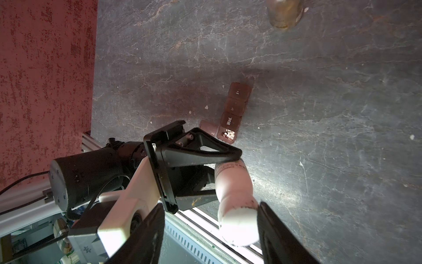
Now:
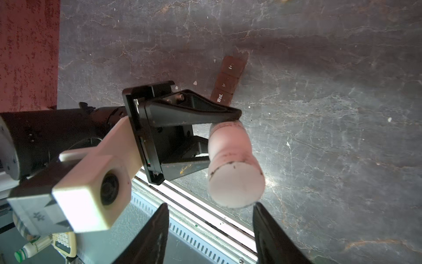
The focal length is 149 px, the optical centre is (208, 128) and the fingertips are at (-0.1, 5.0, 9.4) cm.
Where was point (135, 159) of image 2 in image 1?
[154, 194]
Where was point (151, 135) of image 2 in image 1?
[166, 173]
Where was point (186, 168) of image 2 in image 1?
[197, 201]
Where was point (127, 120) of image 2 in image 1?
[147, 161]
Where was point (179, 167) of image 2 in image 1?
[191, 200]
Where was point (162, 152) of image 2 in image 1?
[176, 185]
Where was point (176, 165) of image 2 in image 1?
[188, 198]
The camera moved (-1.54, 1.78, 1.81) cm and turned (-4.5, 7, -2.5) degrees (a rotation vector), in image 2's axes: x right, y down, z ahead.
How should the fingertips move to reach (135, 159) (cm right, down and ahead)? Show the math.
Same point in image 1: (154, 194)
Lens distortion: small, but non-square pixels can throw off triangulation
Depth ≈ 14.7 cm
Right of the camera ≈ -7.2 cm
Down from the camera ≈ 2.9 cm
From the fingertips = (right, down, depth) - fingertips = (-7.2, 2.9, 14.7) - (-0.1, 5.0, 9.4) = (-7.1, -2.1, 5.3) cm
Is that point where the fingertips would close? no
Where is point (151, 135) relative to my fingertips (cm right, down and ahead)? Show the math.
Same point in image 1: (166, 173)
Lens distortion: small, but non-square pixels can throw off triangulation
Depth ≈ 14.0 cm
Right of the camera = (x - centre x) × depth / focal length = (151 - 208) × 14.0 / 149 = -5.4 cm
Down from the camera = (y - centre y) × depth / focal length = (135 - 128) × 14.0 / 149 = 0.7 cm
From the fingertips = (right, down, depth) - fingertips = (-5.4, 0.7, 14.0) - (-0.1, 5.0, 9.4) = (-5.3, -4.3, 4.6) cm
Is that point where the fingertips would close? no
